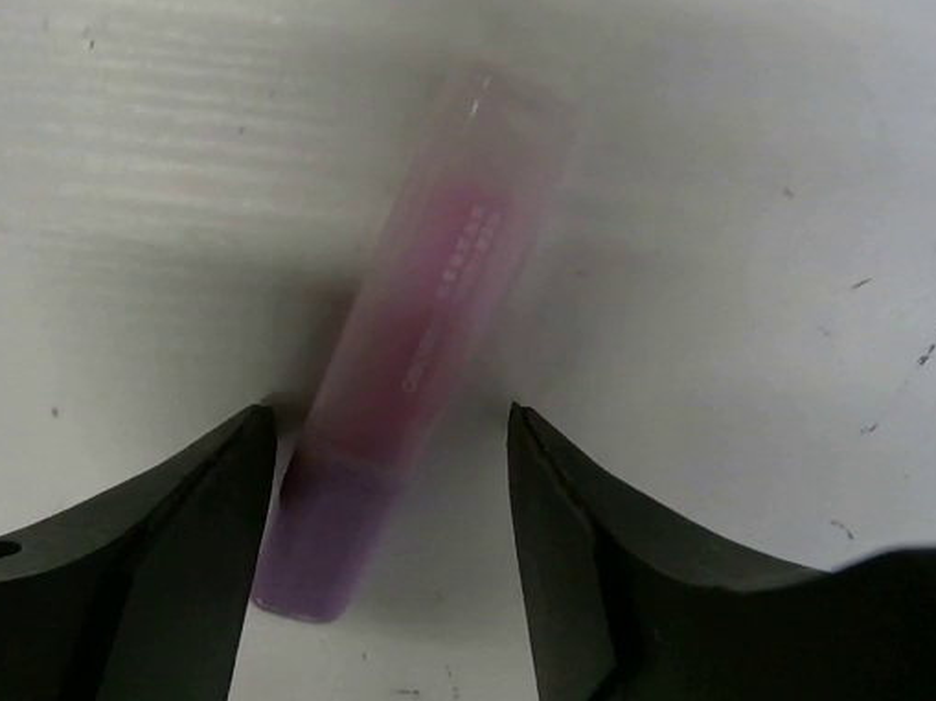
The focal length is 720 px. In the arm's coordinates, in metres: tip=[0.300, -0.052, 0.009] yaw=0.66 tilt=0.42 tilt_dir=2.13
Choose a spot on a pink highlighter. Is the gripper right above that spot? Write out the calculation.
Pink highlighter: pixel (458, 236)
Spot straight below the gripper: (389, 423)
Error right in the picture: about 0.012 m
Error up in the picture: about 0.044 m
Picture right, in the arm's axes = (cos(yaw), sin(yaw)) = (cos(0.66), sin(0.66)) = (0.790, 0.613)
Picture up, in the arm's axes = (-sin(yaw), cos(yaw)) = (-0.613, 0.790)
Move = error right * picture right + error up * picture up = 0.012 * (0.790, 0.613) + 0.044 * (-0.613, 0.790) = (-0.017, 0.042) m
Target = tip + move = (0.300, -0.052) + (-0.017, 0.042) = (0.283, -0.010) m
Length of the move = sqrt((-0.017)^2 + 0.042^2) = 0.045 m
Lined up (within 0.02 m)? 0.045 >= 0.02, so no
